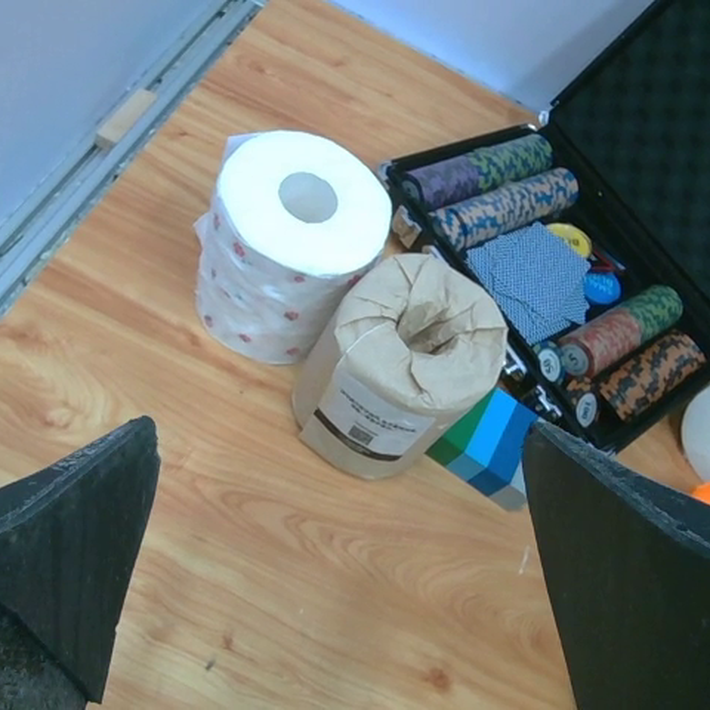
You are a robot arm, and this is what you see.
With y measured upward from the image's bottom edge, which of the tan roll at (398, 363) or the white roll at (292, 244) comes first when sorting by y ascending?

the tan roll

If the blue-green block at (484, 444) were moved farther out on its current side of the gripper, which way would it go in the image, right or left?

right

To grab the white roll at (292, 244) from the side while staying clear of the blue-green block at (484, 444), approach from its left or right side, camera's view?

left

